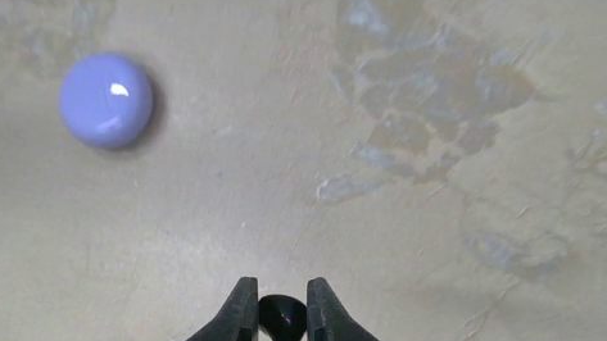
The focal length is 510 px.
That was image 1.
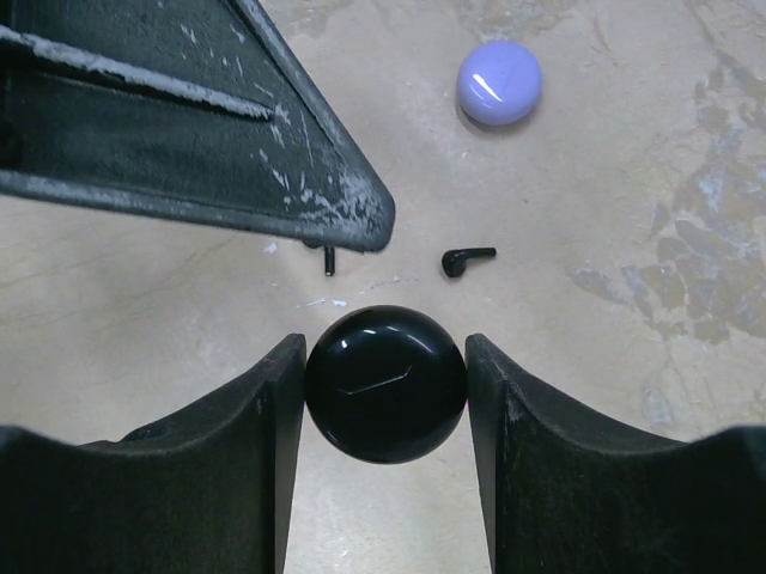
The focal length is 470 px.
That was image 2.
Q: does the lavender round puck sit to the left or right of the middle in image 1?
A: Left.
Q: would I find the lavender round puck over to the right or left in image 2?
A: Right.
